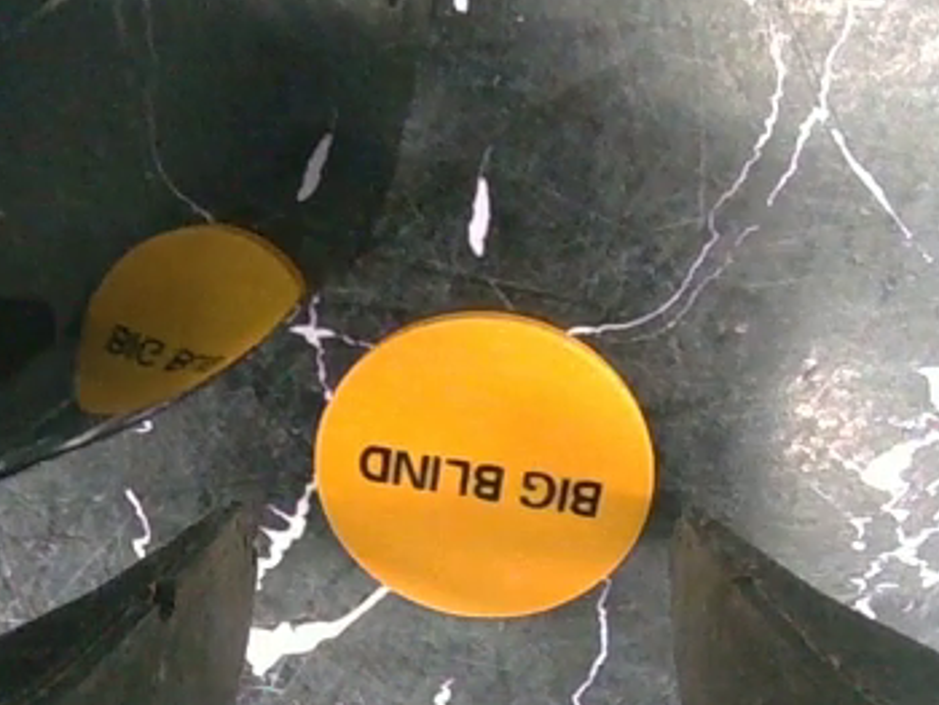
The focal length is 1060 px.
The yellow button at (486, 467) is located one centimetre from the end effector's fingertips.
